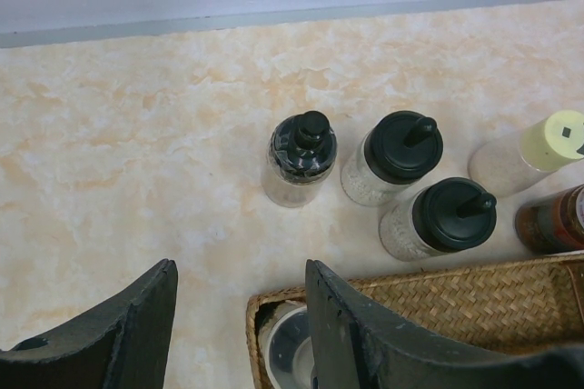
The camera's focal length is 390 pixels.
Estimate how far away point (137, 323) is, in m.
0.090
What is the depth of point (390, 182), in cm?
35.6
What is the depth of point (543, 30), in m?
0.483
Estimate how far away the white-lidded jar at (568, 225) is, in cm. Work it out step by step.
Real size ≈ 5.9 cm
Edges: (564, 190), (572, 251)
Size in pixels = √((572 - 564)² + (251 - 190)²) = 62 px
Distance = focal length · real size / size in pixels = 390 · 5.9 / 62 = 37.1 cm
